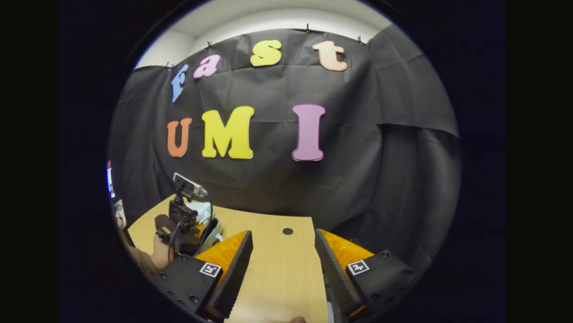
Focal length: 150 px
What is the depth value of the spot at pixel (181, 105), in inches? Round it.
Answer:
~34 inches
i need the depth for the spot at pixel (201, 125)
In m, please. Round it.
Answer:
~0.85 metres
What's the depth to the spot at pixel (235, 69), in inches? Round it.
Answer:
~30 inches
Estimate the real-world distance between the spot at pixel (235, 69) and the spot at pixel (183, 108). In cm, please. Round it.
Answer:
~49 centimetres
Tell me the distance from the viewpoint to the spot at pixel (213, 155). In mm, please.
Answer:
~849 millimetres
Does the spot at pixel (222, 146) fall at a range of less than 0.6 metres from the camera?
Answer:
No
